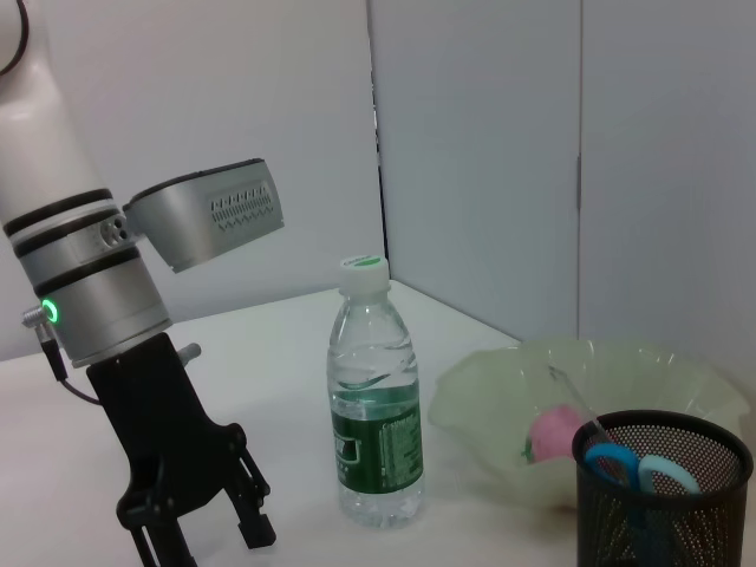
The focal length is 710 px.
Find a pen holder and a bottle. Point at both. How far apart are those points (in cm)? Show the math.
Pen holder: pixel (667, 528), depth: about 32.4 cm
Bottle: pixel (373, 389), depth: about 44.4 cm
Gap in the image plane: about 14.1 cm
Depth gap = 44.4 - 32.4 = 12.0 cm
Total distance = sqrt(gap in the image plane^2 + depth gap^2) = sqrt(14.1^2 + 12.0^2) = 18.5 cm
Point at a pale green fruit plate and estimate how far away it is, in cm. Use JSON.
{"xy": [489, 398], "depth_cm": 57.5}
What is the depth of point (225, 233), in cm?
38.5
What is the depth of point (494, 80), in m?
0.71
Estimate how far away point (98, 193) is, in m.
0.38
